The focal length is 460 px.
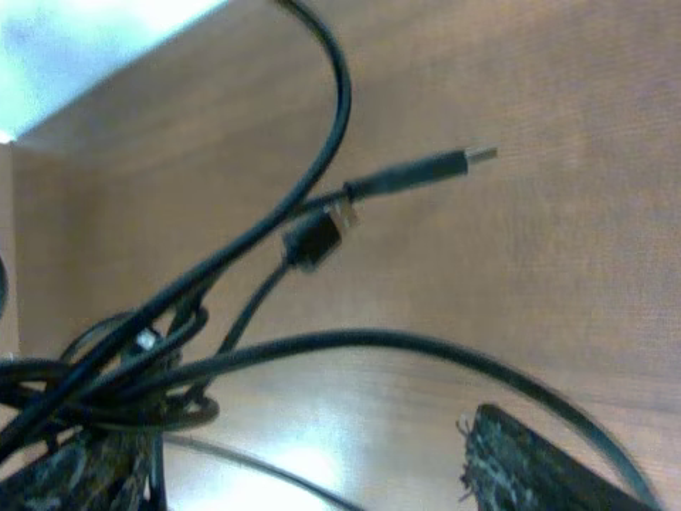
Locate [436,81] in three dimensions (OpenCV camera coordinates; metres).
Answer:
(0.073, -0.134, 0.359)

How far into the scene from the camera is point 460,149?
347 millimetres

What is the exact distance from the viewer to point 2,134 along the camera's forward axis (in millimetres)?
834

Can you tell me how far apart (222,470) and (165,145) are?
1.281ft

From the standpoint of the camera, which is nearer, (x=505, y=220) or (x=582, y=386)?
(x=582, y=386)

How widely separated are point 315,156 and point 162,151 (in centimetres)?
24.9

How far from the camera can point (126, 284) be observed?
2.011 feet

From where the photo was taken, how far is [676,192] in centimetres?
27.4

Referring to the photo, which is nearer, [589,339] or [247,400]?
[589,339]

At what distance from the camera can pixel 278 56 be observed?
454 millimetres

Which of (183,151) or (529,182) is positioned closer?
(529,182)

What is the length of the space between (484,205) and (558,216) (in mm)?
49

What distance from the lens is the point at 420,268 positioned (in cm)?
36.6

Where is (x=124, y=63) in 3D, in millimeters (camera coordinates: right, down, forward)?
(-300, -267, 618)

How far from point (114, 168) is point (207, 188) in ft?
0.699

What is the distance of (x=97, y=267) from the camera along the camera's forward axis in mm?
660

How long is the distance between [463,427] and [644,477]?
0.111 metres

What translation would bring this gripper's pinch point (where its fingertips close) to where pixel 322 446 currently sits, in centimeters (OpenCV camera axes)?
(-1.1, 14.0, 32.7)

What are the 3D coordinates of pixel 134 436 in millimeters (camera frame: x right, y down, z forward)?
(-39, 34, 84)

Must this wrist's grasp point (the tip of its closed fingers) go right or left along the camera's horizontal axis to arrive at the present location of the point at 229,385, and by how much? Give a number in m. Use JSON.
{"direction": "left", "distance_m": 0.116}

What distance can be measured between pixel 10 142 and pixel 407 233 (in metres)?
0.878

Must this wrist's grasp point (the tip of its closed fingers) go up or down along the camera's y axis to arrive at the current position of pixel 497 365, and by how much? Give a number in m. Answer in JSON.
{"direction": "down", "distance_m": 0.043}

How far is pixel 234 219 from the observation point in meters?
0.489

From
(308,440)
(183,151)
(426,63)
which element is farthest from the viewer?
(183,151)

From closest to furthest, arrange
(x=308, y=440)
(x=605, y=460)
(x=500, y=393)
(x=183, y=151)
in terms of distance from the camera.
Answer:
(x=605, y=460), (x=500, y=393), (x=308, y=440), (x=183, y=151)

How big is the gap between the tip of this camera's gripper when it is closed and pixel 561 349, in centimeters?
26.2

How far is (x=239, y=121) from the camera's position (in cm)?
48.6
